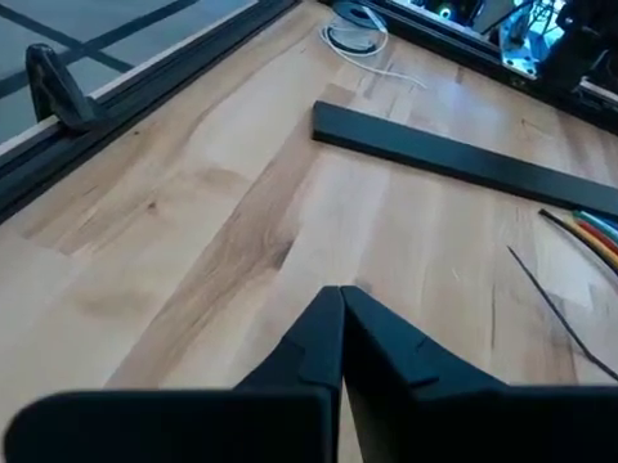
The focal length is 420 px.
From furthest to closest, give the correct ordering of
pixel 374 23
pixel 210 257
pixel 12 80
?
1. pixel 12 80
2. pixel 374 23
3. pixel 210 257

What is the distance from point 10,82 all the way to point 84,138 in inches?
59.93

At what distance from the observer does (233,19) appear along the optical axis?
1.386ft

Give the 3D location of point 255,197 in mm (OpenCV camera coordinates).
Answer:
(-36, -23, 280)

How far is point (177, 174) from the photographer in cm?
27.4

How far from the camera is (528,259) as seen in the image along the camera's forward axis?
32.0cm

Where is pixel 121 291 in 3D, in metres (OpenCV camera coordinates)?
(-0.094, 0.030, 0.208)

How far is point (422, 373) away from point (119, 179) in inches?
9.56

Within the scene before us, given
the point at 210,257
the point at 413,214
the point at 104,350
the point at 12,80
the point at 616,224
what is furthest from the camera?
the point at 12,80

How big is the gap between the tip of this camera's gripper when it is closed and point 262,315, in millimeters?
119

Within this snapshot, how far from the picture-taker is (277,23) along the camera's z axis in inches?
18.76

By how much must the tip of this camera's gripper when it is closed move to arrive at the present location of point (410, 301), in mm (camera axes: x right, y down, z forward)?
(52, 23, 148)

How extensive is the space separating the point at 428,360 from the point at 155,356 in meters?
0.16

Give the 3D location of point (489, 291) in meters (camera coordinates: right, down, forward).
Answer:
(0.124, 0.041, 0.284)

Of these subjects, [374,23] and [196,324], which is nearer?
[196,324]

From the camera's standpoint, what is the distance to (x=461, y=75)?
538 mm

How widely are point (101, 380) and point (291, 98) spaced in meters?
0.28

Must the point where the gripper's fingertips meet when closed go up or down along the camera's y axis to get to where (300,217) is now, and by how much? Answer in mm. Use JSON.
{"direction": "up", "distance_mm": 29}

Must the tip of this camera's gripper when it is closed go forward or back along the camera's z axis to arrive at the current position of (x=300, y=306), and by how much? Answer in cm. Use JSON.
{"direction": "forward", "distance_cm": 12.3}

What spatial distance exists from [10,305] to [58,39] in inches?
74.53

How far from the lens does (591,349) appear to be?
0.27 meters

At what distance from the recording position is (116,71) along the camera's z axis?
1.63 metres

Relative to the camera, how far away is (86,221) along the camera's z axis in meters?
0.23

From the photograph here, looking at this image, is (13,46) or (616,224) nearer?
(616,224)

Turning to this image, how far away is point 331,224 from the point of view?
28.3 centimetres

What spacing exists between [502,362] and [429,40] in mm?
462

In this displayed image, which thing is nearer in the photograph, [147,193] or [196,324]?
[196,324]
